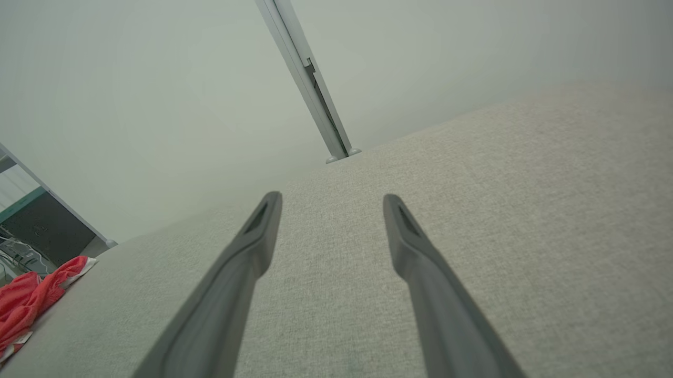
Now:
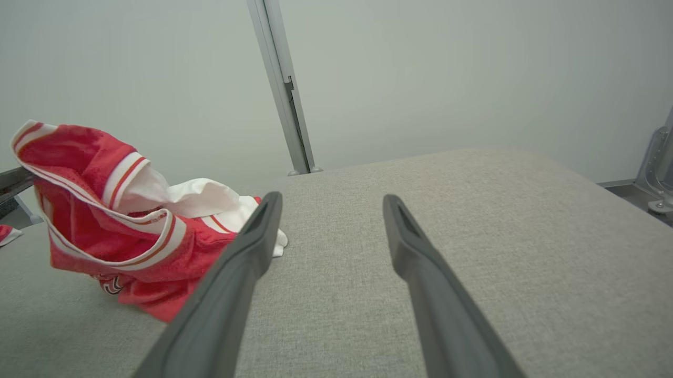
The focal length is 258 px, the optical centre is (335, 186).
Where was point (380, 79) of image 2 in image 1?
[407, 36]
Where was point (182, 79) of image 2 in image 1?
[206, 87]
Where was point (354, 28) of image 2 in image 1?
out of view
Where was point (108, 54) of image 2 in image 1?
[134, 79]
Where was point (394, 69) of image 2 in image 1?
[420, 21]
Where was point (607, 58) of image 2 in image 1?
out of view
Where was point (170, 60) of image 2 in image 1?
[190, 71]
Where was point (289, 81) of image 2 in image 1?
[309, 63]
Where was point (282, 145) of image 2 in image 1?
[314, 133]
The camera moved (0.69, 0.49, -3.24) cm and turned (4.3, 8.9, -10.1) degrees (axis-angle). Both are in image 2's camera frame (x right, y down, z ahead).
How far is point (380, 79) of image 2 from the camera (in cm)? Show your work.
Match in image 1: (407, 36)
Lens distortion: small
Corrected for the turn = (407, 36) rotated by (-4.3, -8.9, 10.1) degrees = (385, 76)
Shift in x = 385 - 380 = 5 px, too small to triangulate
Depth by eye ≈ 63.7 cm
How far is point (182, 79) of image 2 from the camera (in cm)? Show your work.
Match in image 1: (206, 87)
Lens distortion: small
Corrected for the turn = (206, 87) rotated by (-4.3, -8.9, 10.1) degrees = (176, 75)
Shift in x = 176 - 182 = -6 px, too small to triangulate
Depth by eye ≈ 64.5 cm
